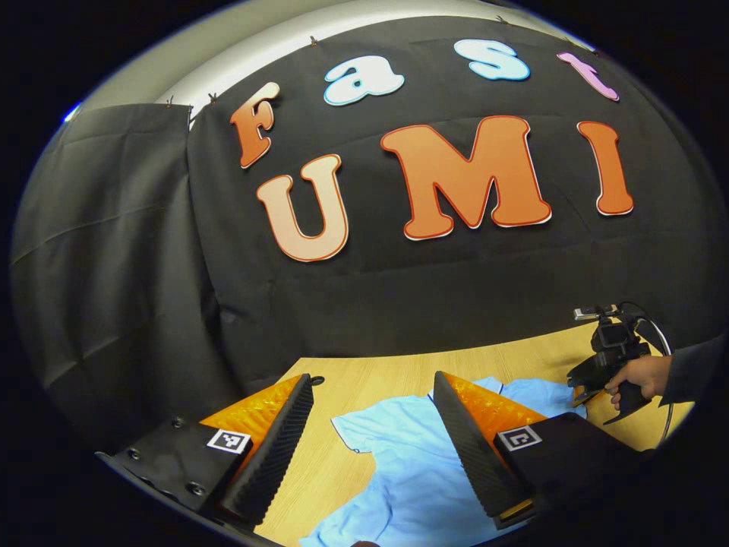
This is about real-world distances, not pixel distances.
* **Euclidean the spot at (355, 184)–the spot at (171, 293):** 738 mm
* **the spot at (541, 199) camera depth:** 453 mm
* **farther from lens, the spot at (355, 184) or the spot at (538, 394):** the spot at (355, 184)
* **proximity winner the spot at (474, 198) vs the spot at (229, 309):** the spot at (474, 198)
